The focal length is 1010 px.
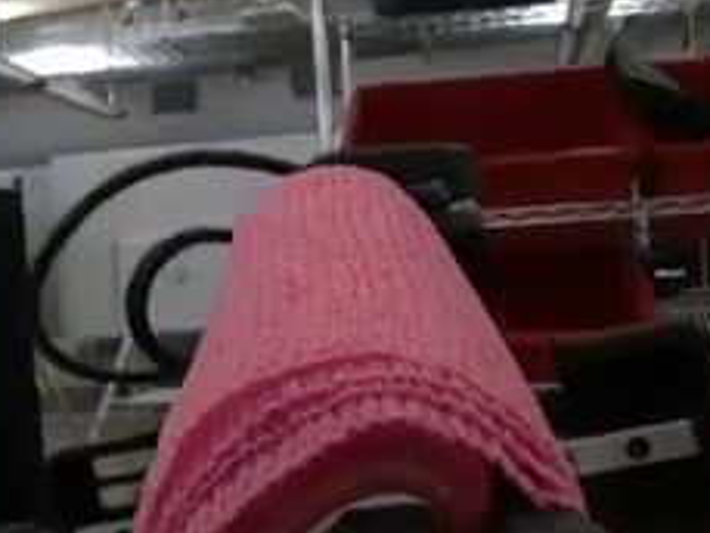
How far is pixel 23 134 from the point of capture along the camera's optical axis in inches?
217.61

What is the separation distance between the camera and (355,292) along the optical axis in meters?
0.123

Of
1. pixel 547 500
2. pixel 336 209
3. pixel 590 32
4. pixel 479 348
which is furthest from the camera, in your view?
pixel 590 32

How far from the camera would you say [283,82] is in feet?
18.333

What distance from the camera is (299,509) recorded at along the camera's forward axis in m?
0.093

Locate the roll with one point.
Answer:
(342, 401)

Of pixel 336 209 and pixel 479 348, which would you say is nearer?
pixel 479 348

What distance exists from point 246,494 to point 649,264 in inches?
77.84

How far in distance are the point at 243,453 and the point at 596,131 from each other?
1962 millimetres

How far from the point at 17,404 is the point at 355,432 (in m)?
5.184

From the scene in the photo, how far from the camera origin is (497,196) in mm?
1902

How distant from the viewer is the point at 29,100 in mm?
5555

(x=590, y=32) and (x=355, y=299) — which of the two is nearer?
(x=355, y=299)

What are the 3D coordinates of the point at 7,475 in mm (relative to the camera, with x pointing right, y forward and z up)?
(-1701, 4868, -1030)

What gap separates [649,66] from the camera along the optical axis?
1.989m

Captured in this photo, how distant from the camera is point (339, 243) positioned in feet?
0.473

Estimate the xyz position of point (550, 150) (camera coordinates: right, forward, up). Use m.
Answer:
(0.381, 1.978, 0.224)
